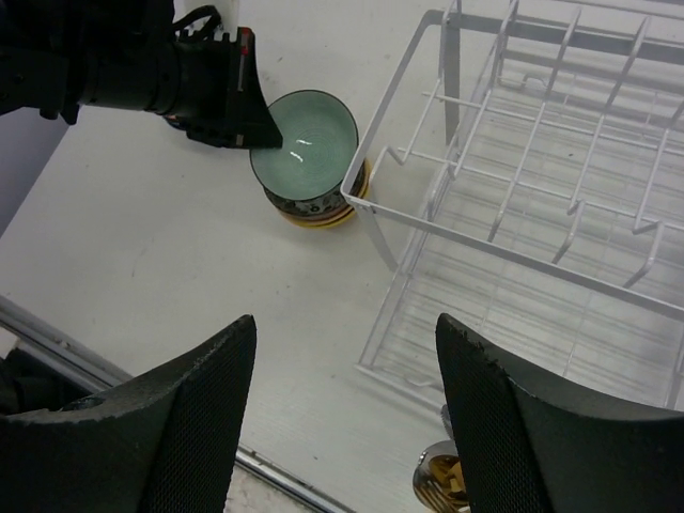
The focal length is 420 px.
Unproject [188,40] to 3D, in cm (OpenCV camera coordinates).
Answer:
(-13.4, -18.5, 34.5)

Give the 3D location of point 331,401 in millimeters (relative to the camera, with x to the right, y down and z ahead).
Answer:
(-21, 157, 476)

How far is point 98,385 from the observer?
0.544m

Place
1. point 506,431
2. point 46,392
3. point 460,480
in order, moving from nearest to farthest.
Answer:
point 506,431
point 460,480
point 46,392

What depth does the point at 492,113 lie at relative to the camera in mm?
531

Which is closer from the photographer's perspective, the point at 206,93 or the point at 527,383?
the point at 527,383

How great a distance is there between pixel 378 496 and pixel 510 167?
1.321 ft

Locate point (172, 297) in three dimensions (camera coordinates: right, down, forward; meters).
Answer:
(-0.238, 0.046, 0.559)

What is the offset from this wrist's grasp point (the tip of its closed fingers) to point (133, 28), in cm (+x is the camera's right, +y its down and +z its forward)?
(-14.1, -17.2, 12.2)

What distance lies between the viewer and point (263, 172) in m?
0.428

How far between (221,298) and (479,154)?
1.224ft

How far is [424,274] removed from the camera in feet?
1.620

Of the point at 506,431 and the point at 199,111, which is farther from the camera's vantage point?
the point at 199,111

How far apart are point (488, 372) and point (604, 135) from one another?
50.5 centimetres

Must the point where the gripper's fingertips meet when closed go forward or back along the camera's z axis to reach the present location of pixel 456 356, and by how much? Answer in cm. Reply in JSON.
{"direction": "back", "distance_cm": 3.1}

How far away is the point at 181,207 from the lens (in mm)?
596

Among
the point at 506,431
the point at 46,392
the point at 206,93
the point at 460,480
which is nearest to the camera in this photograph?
the point at 506,431

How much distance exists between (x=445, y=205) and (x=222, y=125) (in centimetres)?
27.5

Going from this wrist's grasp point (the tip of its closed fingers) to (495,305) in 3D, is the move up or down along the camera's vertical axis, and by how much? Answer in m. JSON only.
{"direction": "down", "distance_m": 0.029}

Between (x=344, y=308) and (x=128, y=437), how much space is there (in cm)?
44.3

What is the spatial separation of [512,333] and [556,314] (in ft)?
0.167

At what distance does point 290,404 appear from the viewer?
486 mm

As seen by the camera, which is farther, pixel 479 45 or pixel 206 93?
pixel 479 45

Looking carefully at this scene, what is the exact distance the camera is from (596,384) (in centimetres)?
42.4

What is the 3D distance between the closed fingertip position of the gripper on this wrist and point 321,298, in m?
0.366

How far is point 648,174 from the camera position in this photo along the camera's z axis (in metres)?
0.469

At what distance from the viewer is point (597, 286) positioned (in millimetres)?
227
